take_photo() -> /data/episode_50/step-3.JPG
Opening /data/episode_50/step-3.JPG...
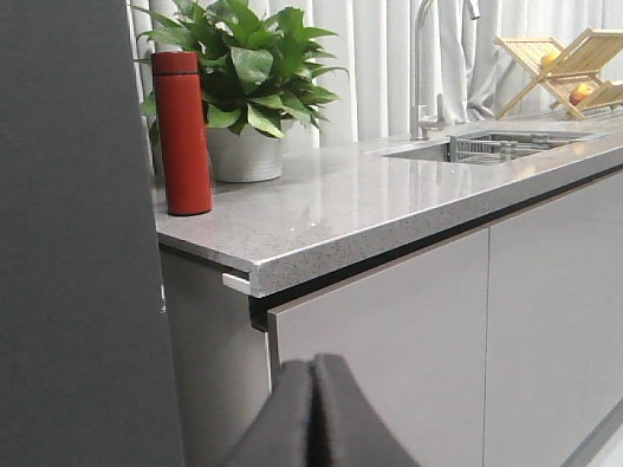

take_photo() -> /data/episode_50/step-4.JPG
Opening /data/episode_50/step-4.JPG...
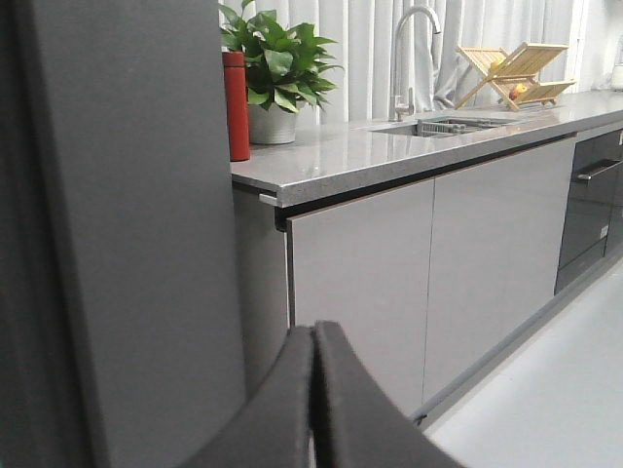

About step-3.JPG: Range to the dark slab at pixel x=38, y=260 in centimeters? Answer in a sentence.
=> Along the camera's viewing axis, the dark slab at pixel x=38, y=260 is 44.3 cm out.
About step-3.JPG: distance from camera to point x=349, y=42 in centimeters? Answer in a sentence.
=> Point x=349, y=42 lies at roughly 165.8 cm from the camera.
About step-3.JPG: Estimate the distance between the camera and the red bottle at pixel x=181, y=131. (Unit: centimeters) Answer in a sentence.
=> From the lens, the red bottle at pixel x=181, y=131 is about 85.5 cm away.
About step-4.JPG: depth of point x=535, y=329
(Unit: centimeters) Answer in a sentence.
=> Point x=535, y=329 lies at roughly 216.6 cm from the camera.
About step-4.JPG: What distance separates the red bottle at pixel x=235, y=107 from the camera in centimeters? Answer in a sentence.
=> The camera is separated from the red bottle at pixel x=235, y=107 by 100.6 cm.
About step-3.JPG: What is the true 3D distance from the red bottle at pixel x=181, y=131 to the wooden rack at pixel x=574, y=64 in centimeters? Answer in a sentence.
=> From the red bottle at pixel x=181, y=131 to the wooden rack at pixel x=574, y=64 it is 183.7 cm.
